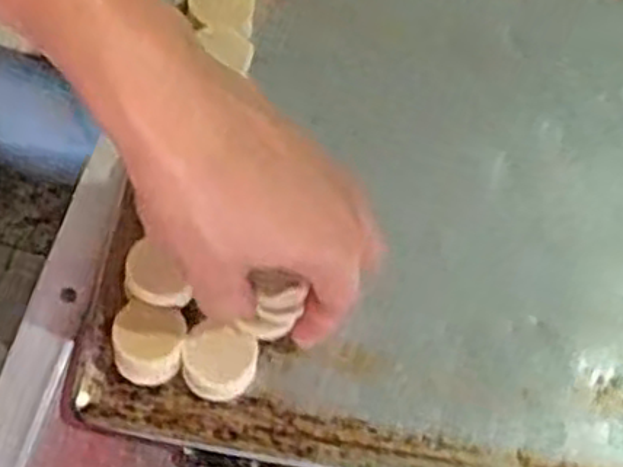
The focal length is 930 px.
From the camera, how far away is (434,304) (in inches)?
18.31

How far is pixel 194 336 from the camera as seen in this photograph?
16.81 inches

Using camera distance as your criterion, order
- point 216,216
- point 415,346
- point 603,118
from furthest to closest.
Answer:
point 603,118
point 415,346
point 216,216

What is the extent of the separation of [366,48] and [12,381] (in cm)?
25.7

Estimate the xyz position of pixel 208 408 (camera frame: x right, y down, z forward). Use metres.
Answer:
(-0.049, 0.083, 0.438)

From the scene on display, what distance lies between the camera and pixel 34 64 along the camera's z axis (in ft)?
3.44

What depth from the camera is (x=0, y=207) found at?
1398 millimetres

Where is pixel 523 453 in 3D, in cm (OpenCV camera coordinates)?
(9.8, 10.2, 43.0)

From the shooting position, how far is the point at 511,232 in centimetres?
47.9

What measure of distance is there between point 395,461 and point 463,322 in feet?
0.26

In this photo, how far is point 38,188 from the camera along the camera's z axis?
55.25 inches

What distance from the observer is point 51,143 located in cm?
124.3

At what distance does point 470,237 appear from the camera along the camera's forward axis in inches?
18.81

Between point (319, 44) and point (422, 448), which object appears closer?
point (422, 448)

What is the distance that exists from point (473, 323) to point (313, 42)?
0.18 metres

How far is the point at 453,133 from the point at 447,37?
0.06m

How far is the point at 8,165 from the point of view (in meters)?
1.40

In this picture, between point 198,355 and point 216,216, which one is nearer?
point 216,216

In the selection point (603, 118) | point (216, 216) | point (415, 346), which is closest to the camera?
point (216, 216)

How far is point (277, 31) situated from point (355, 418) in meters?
0.22

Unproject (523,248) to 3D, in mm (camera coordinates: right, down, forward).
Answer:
(107, 8, 476)

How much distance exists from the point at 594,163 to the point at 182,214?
24.9cm
